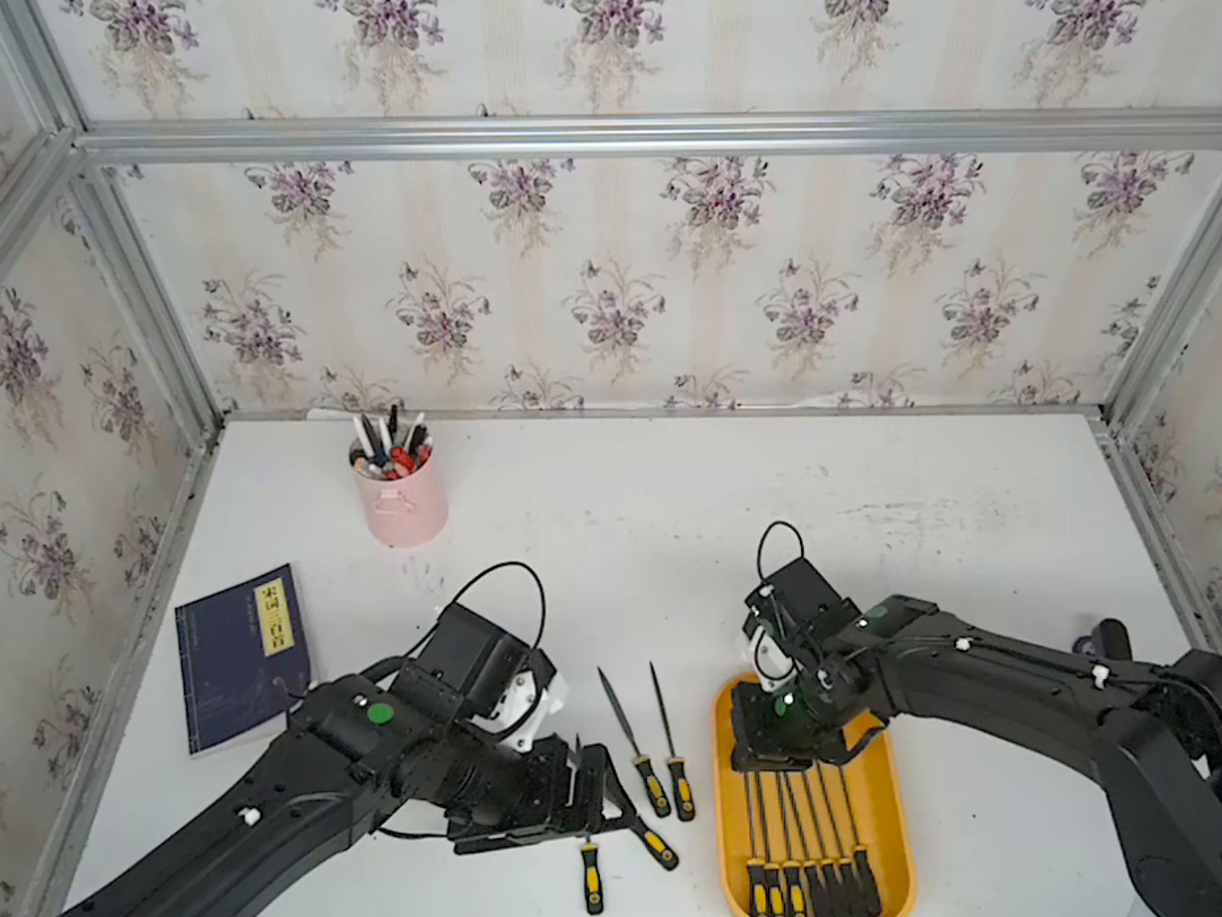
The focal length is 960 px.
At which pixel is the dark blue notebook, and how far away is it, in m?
(242, 644), 1.003 m
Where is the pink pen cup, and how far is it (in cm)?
(409, 509), 103.5 cm
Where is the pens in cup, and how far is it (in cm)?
(386, 450), 106.8 cm
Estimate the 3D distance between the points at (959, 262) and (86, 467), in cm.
100.3
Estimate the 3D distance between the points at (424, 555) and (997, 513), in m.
0.67
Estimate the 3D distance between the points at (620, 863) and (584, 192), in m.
0.69
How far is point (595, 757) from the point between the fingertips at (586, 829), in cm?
10.0
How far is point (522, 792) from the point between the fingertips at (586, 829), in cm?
10.5
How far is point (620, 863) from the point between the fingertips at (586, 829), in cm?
12.5
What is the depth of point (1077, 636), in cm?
101.8
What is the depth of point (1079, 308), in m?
1.16
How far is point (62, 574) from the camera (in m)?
0.97
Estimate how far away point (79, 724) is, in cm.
99.6
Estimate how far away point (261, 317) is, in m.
1.16
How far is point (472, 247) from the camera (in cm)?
109.0
